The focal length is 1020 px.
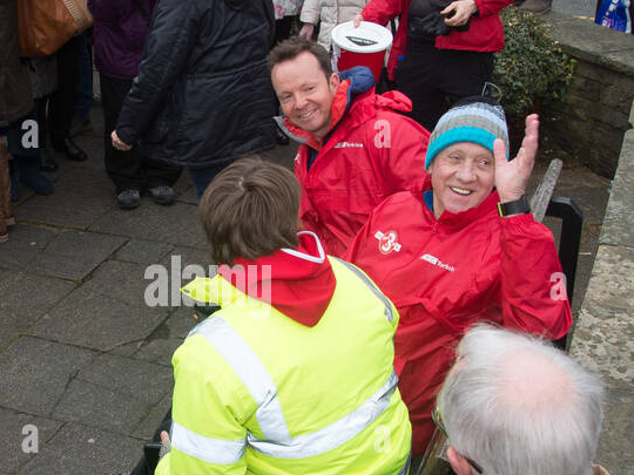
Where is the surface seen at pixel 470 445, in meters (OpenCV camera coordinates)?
(0.28, 0.38, 1.87)

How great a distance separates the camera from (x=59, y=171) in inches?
268

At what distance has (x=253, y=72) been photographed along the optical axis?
543cm

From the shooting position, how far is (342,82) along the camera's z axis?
4.08 meters

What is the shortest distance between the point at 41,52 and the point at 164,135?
3.57ft

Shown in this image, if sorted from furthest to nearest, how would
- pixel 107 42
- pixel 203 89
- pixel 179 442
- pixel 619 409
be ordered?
1. pixel 107 42
2. pixel 203 89
3. pixel 619 409
4. pixel 179 442

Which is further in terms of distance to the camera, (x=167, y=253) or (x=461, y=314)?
(x=167, y=253)

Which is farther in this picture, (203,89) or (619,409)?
(203,89)

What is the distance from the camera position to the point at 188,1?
5.32 metres

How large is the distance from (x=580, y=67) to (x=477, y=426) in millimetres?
5650

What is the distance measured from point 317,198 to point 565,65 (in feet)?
11.8

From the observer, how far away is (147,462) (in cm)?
332

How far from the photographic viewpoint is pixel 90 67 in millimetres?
8099

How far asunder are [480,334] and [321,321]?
56 centimetres

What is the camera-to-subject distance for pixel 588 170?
7.18 meters

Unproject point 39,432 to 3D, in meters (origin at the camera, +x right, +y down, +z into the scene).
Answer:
(-1.15, 0.81, 4.09)

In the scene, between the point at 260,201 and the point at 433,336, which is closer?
the point at 260,201

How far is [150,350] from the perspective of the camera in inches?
188

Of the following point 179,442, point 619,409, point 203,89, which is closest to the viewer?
point 179,442

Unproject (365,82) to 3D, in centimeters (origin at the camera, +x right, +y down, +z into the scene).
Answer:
(19, -63, 431)

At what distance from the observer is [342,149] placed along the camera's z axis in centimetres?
398

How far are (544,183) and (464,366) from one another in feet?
7.43

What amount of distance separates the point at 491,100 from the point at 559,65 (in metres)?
1.18
